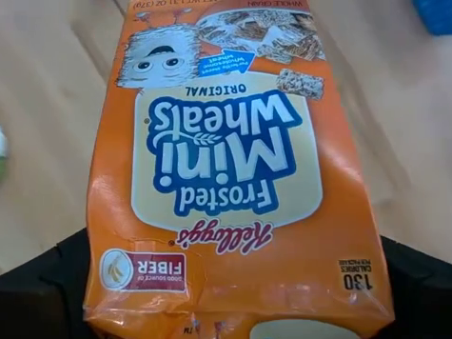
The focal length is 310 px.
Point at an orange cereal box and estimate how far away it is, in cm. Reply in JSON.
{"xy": [237, 251], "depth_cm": 6.0}
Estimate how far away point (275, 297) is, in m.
0.056
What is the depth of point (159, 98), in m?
0.077
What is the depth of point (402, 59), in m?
0.271
